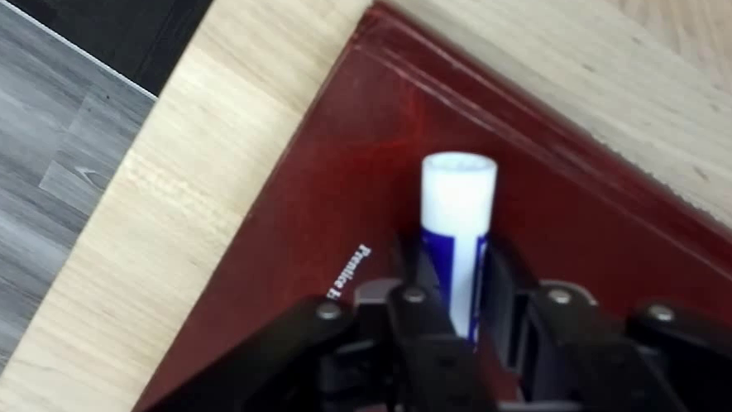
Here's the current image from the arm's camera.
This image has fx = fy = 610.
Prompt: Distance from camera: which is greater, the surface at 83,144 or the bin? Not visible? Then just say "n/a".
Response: n/a

